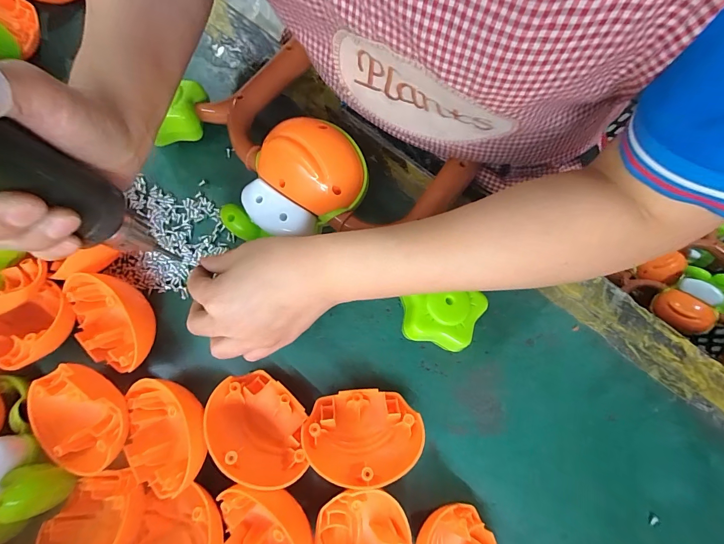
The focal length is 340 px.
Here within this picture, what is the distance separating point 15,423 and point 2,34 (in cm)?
35.3

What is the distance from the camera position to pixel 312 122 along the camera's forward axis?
0.263m

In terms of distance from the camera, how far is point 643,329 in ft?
0.986

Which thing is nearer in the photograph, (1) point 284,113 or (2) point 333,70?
(2) point 333,70

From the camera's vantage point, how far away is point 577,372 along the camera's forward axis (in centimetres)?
30.1

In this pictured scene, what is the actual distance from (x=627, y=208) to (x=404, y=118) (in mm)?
160

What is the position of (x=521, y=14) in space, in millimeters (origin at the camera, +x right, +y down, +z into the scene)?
(62, -101, 133)

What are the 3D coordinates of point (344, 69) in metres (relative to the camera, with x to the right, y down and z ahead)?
(-0.012, -0.145, 0.244)

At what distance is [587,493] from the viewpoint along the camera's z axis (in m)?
0.284

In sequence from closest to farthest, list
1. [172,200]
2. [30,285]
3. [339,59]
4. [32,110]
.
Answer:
[32,110], [339,59], [30,285], [172,200]

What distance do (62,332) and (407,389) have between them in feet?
0.968

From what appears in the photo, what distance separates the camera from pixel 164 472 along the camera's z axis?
9.99 inches

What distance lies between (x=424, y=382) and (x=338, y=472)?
10.1cm

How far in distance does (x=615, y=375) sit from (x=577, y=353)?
1.42 inches

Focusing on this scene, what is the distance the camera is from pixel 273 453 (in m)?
0.282

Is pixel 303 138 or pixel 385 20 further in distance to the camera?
pixel 303 138

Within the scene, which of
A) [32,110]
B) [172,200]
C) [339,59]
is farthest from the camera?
[172,200]

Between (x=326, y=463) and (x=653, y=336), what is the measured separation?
29.9 cm

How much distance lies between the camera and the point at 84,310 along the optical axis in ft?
0.961

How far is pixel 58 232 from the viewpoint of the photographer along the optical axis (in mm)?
167

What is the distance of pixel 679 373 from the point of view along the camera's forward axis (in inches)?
11.56

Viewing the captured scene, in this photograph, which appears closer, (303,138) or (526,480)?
(303,138)

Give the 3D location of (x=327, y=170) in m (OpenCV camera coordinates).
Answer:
(-0.027, -0.077, 0.261)
